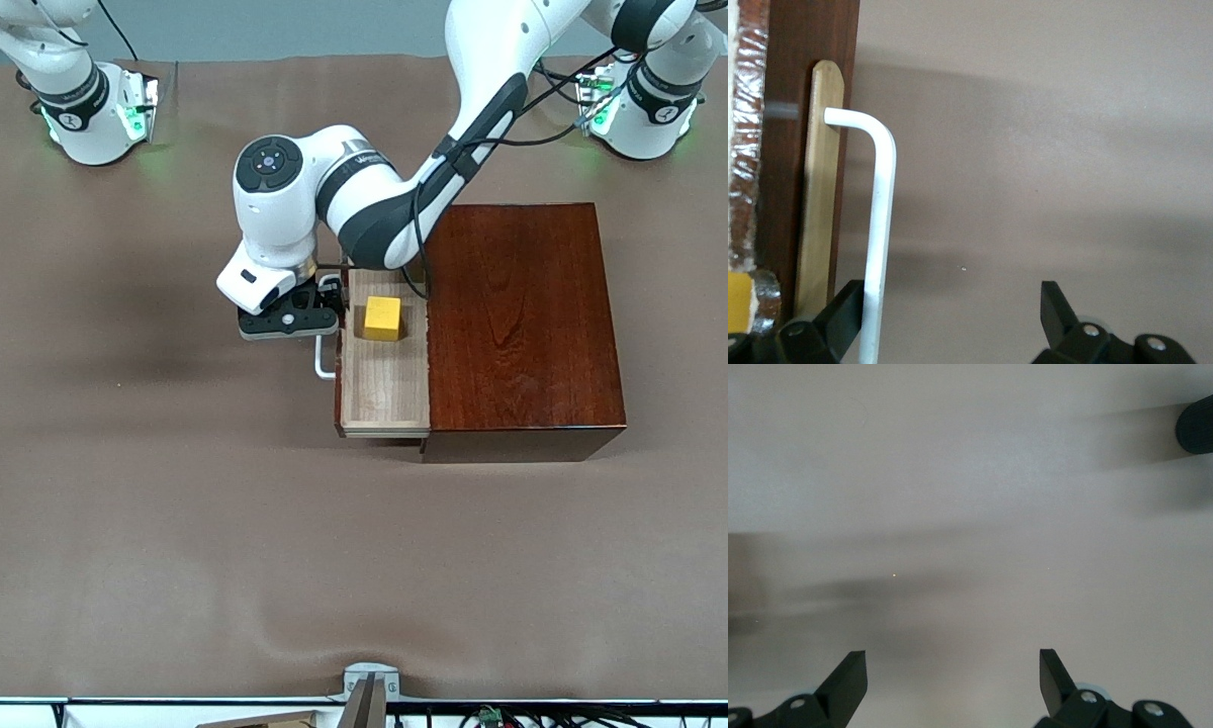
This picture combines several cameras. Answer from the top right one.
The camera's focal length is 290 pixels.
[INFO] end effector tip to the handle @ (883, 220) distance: 2.5 inches
